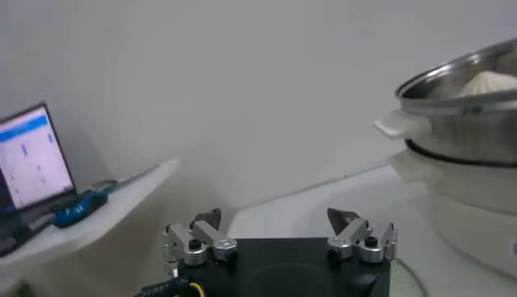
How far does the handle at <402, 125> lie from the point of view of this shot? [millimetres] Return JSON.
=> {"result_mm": 315}
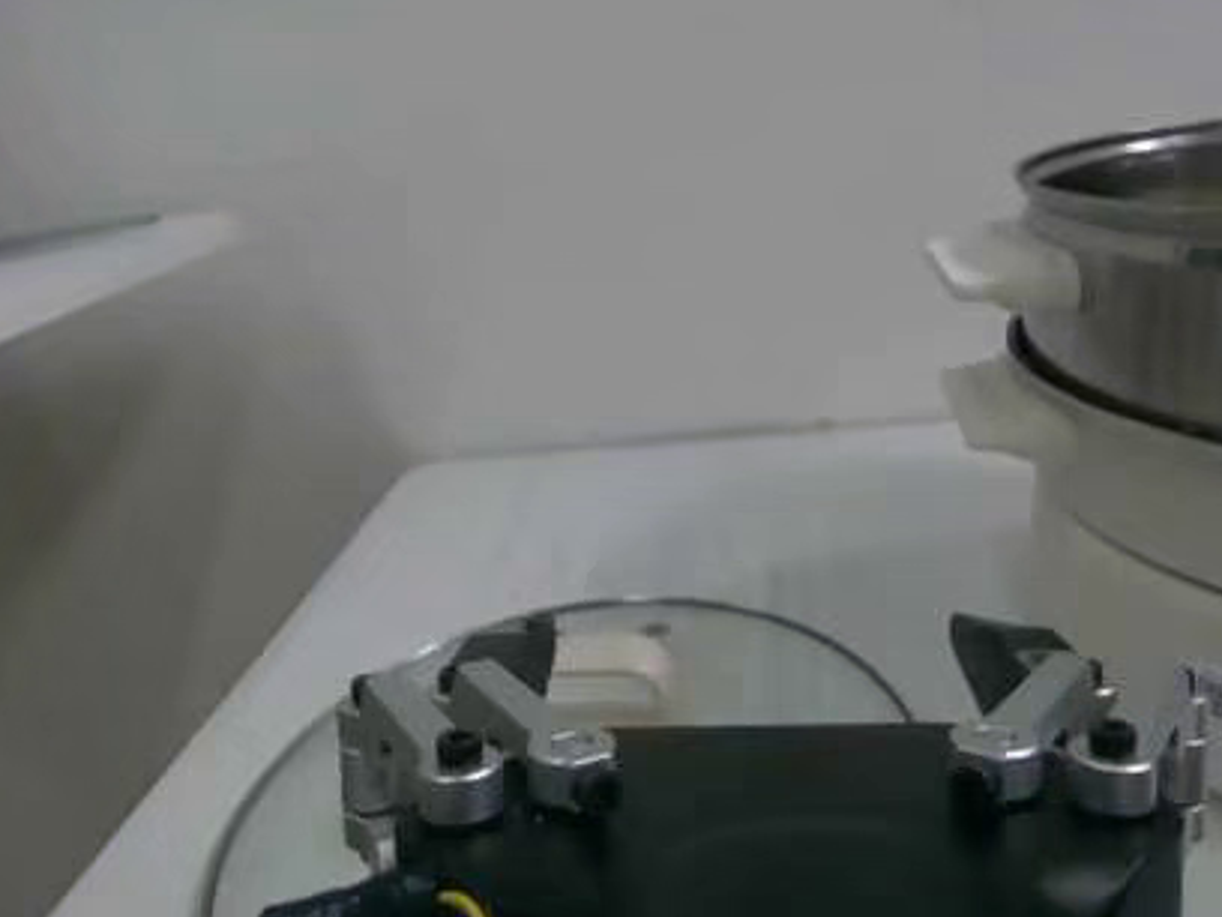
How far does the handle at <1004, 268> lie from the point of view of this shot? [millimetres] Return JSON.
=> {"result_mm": 364}
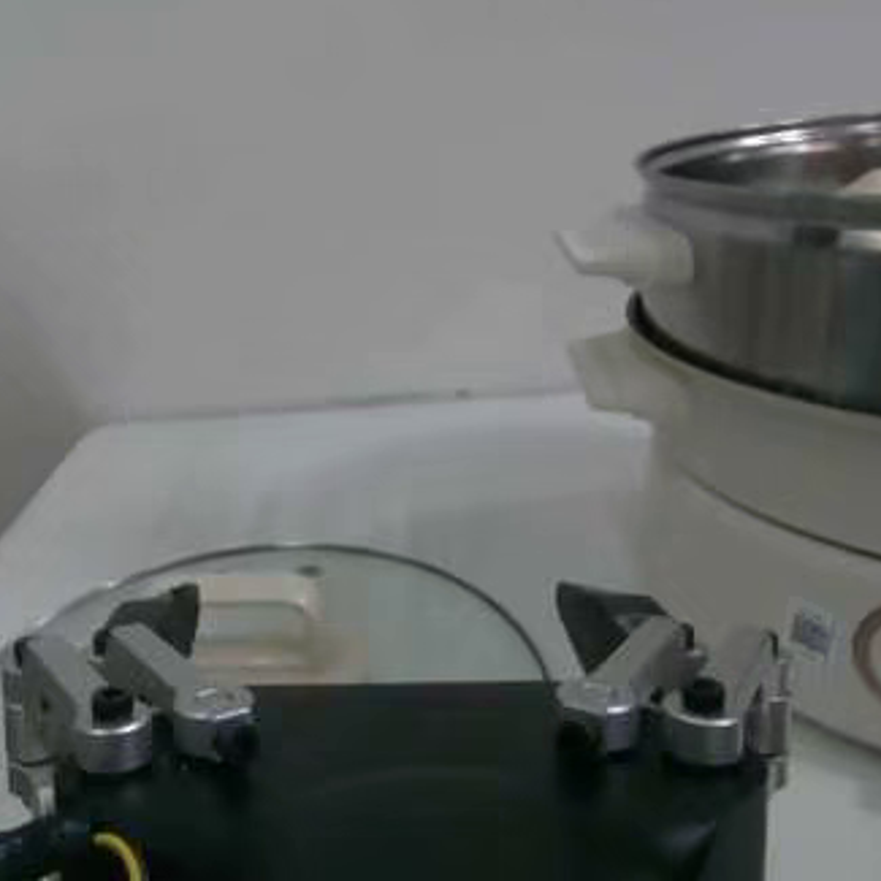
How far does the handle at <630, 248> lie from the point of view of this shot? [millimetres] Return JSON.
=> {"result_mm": 364}
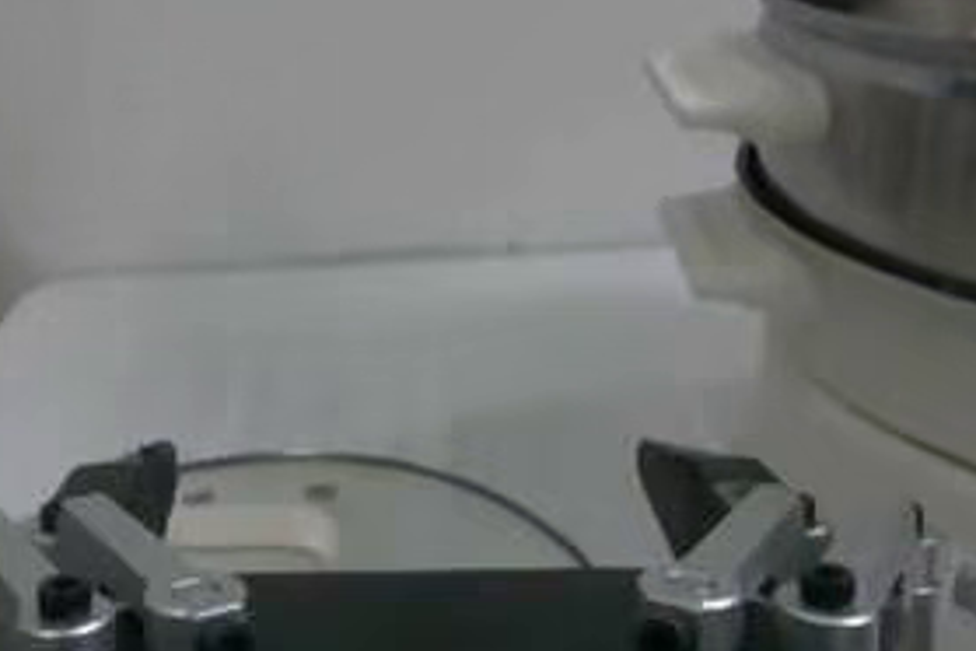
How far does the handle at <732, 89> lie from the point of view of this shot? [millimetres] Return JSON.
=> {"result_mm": 368}
